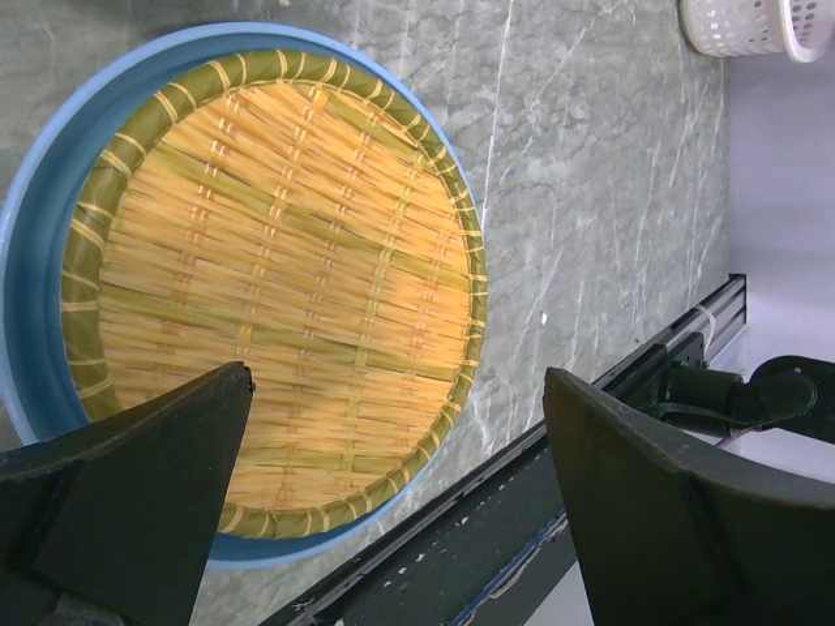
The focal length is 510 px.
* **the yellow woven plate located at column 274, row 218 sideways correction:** Left 5 centimeters.
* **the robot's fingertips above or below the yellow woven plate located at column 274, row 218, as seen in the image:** Below.
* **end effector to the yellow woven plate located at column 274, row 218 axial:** 6 centimeters.
